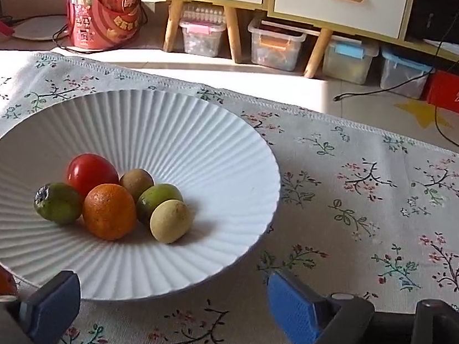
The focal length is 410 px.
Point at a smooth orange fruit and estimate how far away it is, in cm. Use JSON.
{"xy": [107, 211], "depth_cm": 25.4}
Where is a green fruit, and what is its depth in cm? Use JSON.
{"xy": [58, 201], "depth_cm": 25.5}
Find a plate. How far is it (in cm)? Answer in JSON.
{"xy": [191, 143], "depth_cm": 32.6}
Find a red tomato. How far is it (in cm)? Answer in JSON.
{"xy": [89, 171], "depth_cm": 28.4}
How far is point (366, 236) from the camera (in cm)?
28.9
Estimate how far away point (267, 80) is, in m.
1.15
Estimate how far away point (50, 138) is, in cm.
32.1
